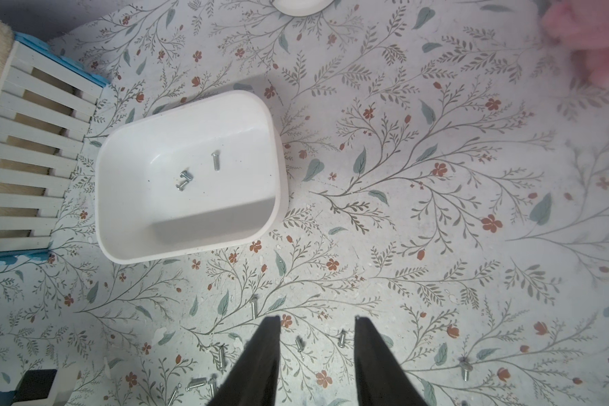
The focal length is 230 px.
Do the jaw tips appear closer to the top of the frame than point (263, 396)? Yes
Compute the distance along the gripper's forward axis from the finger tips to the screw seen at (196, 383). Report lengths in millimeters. 106 mm
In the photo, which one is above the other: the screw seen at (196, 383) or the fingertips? The fingertips
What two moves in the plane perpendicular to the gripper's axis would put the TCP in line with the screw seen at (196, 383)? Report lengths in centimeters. Left 15.8 cm, down 24.7 cm
